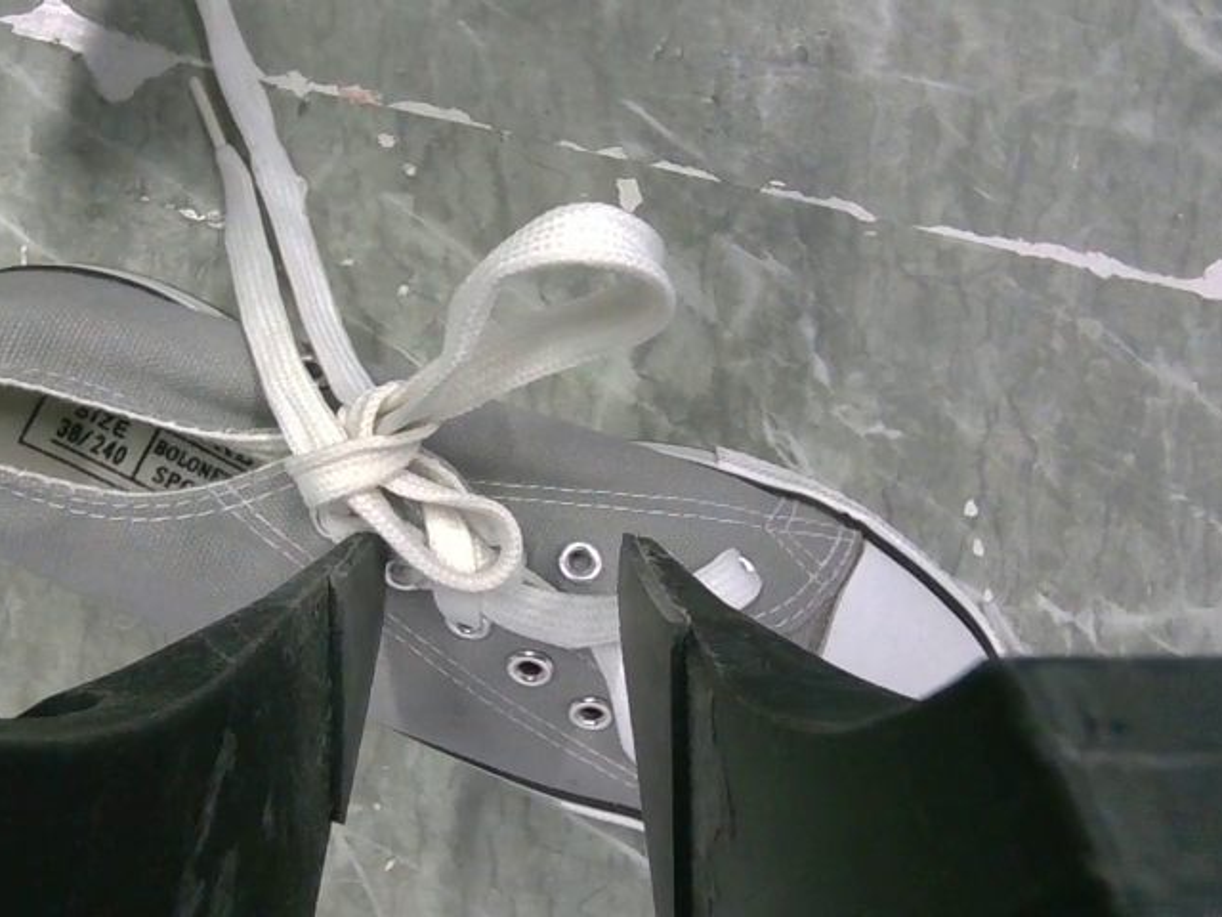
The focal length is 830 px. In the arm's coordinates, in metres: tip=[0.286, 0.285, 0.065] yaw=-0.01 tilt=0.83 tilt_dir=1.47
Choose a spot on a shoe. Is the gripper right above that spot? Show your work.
Shoe: pixel (159, 453)
Going straight down, the gripper lands at: (498, 558)
Error right in the image ≈ -0.061 m
Error up in the image ≈ 0.018 m
Image right, in the arm's axes = (cos(yaw), sin(yaw)) = (cos(-0.01), sin(-0.01)) = (1.000, -0.010)
Image up, in the arm's axes = (-sin(yaw), cos(yaw)) = (0.010, 1.000)
Move = error right × image right + error up × image up = -0.061 × (1.000, -0.010) + 0.018 × (0.010, 1.000) = (-0.061, 0.019) m
Target = tip + move = (0.286, 0.285) + (-0.061, 0.019) = (0.225, 0.304) m
Length of the move = √((-0.061)² + 0.019²) = 0.064 m
Lined up (within 0.02 m)? 0.064 ≥ 0.02, so no
